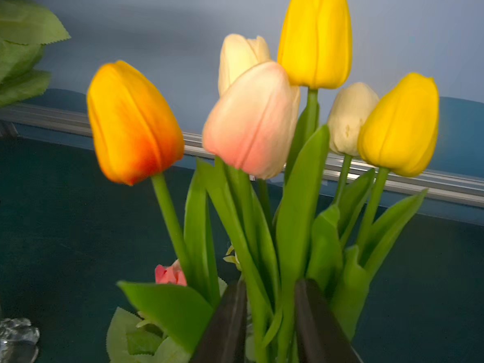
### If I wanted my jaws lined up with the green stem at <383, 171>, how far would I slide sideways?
right: 6.2 cm

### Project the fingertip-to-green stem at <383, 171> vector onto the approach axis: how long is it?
6.2 cm

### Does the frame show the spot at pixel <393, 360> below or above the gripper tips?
below

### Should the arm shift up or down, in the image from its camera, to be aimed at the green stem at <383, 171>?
up

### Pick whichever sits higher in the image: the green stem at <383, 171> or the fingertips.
the green stem at <383, 171>

